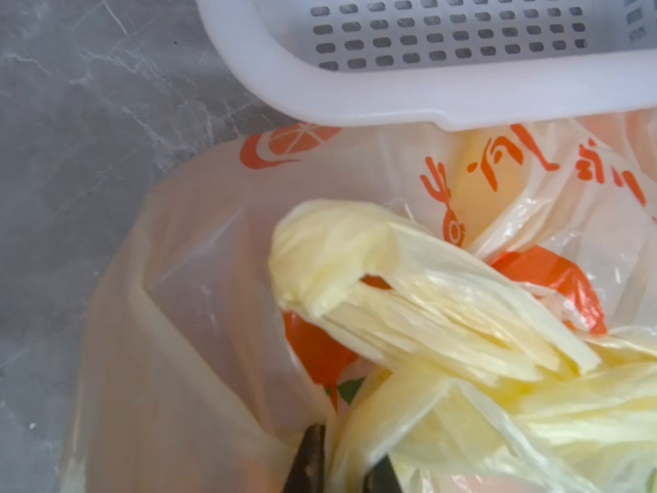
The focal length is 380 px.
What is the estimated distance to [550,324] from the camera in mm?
87

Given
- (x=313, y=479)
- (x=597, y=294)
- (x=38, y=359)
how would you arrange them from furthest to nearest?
1. (x=38, y=359)
2. (x=597, y=294)
3. (x=313, y=479)

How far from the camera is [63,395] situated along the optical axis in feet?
0.614

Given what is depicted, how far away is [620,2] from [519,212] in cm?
21.0

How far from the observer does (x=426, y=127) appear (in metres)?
0.116

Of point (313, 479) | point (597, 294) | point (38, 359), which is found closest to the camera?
point (313, 479)

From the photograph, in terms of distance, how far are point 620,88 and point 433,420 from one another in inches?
4.32

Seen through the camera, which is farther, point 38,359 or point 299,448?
point 38,359

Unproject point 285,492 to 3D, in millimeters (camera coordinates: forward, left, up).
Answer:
(73, 8, -43)

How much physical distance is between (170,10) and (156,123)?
0.186 ft

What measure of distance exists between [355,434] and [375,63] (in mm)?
181

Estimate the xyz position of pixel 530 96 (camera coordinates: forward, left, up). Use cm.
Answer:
(10.7, -6.0, 4.1)

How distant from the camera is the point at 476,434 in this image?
84 mm

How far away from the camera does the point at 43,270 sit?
0.612ft

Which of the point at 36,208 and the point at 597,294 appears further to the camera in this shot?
the point at 36,208

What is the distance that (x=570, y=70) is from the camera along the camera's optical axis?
10.9 cm

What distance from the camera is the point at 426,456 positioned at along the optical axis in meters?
0.084

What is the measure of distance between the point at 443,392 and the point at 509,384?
19 mm

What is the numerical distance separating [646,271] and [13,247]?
25.3 cm

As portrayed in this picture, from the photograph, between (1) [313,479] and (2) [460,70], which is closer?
(1) [313,479]

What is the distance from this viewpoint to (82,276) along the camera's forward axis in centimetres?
18.9

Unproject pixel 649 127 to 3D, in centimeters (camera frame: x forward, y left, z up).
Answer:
(13.4, -12.0, 4.2)

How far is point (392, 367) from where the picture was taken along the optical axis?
8.6cm
